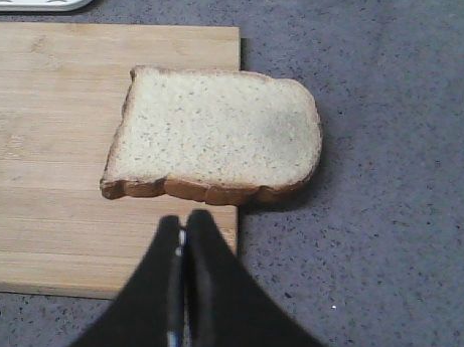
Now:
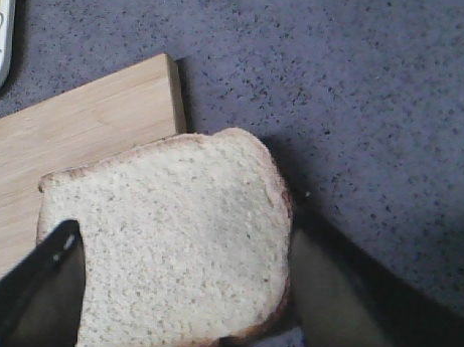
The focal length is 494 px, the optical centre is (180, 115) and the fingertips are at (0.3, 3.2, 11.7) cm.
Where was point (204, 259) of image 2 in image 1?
[257, 144]
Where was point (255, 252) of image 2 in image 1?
[293, 148]
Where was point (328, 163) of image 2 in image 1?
[337, 129]
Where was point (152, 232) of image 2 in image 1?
[221, 120]
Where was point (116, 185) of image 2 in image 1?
[196, 87]
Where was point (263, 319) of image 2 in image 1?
[292, 182]
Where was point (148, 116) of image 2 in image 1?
[218, 60]
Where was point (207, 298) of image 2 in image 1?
[256, 164]
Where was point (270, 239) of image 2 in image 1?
[305, 145]
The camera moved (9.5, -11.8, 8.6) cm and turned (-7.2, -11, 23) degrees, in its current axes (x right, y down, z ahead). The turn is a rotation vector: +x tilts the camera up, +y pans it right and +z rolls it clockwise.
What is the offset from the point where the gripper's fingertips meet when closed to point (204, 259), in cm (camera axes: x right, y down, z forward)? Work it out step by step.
Same point in image 1: (257, 144)
Lens distortion: small
Without the rotation = (257, 144) rotated by (7.2, 11, -23) degrees = (349, 29)
Disparity in y = 29 − 259 = -230 px
Pixels from centre = 29 − 115 = -86 px
Depth = (focal length × move down − pixels from centre × move ahead) / disparity = (494 × (-11.8) − (-86) × 8.6) / (-230) = (-5829.2 − (-739.6)) / (-230) = -5089.6 / (-230) = 22.1 cm
Right of the camera = (x − centre x) × depth / focal length = (204 − 180) × 22.1 / 494 = 1.1 cm
Down from the camera = (y − centre y) × depth / focal length = (259 − 115) × 22.1 / 494 = 6.4 cm
From the fingertips = (right, down, depth) − fingertips = (1.1, 6.4, 22.1) − (0.3, 3.2, 11.7) = (0.8, 3.2, 10.4) cm
Would the fingertips close on that exact spot? no
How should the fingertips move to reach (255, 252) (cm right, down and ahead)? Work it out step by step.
Same point in image 1: (293, 148)
Lens distortion: small
Without the rotation = (293, 148) rotated by (7.2, 11, -23) degrees = (389, 17)
Disparity in y = 17 − 252 = -235 px
Pixels from centre = 17 − 115 = -98 px
Depth = (focal length × move down − pixels from centre × move ahead) / disparity = (494 × (-11.8) − (-98) × 8.6) / (-235) = (-5829.2 − (-842.8)) / (-235) = -4986.4 / (-235) = 21.2 cm
Right of the camera = (x − centre x) × depth / focal length = (255 − 180) × 21.2 / 494 = 3.2 cm
Down from the camera = (y − centre y) × depth / focal length = (252 − 115) × 21.2 / 494 = 5.9 cm
From the fingertips = (right, down, depth) − fingertips = (3.2, 5.9, 21.2) − (0.3, 3.2, 11.7) = (2.9, 2.7, 9.5) cm
Would the fingertips close on that exact spot? no
